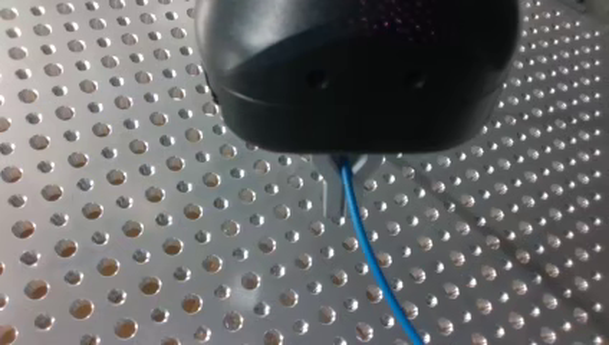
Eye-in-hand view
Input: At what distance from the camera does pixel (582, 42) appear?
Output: about 37.5 centimeters
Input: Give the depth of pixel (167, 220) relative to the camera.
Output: about 21.3 centimeters
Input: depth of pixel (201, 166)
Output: about 23.0 centimeters
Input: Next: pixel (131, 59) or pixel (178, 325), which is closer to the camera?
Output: pixel (178, 325)
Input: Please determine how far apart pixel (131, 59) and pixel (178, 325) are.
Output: about 15.2 centimeters
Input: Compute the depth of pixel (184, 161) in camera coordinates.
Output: about 22.8 centimeters
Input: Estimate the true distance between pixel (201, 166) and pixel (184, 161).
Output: about 0.9 centimeters
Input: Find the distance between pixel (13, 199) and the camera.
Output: about 19.9 centimeters
